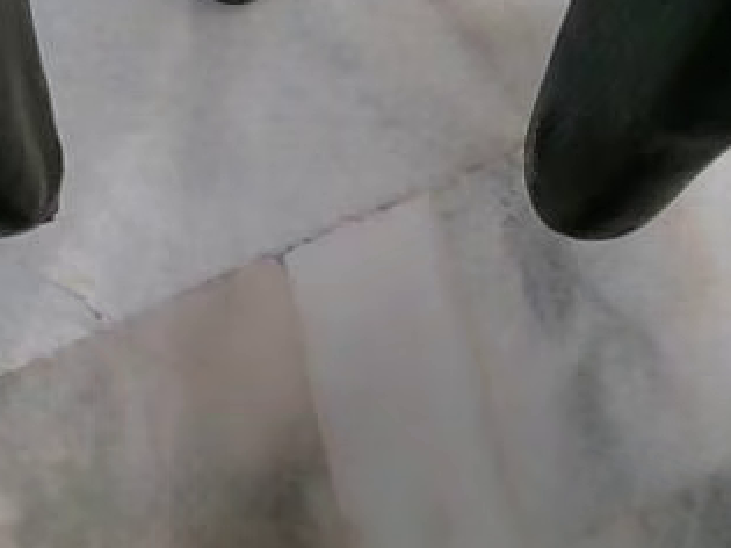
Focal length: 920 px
depth of the spot at column 165, row 316	25.2 inches
real distance the spot at column 10, row 161 to the spot at column 444, row 17	23.7 inches
line length the spot at column 165, row 316 to the spot at column 272, row 231	3.8 inches
estimated 3D distance, the spot at column 416, row 307 to the spot at column 583, row 395	5.6 inches
